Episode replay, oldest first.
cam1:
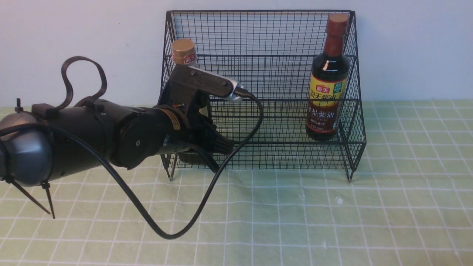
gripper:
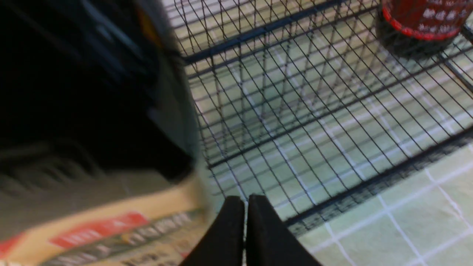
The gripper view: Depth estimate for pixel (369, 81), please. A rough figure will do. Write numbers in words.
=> thirty-two centimetres
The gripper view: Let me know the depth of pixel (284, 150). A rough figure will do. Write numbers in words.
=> twenty-nine centimetres
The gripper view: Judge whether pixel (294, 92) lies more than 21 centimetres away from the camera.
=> yes
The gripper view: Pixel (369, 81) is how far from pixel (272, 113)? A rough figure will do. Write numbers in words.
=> ten centimetres
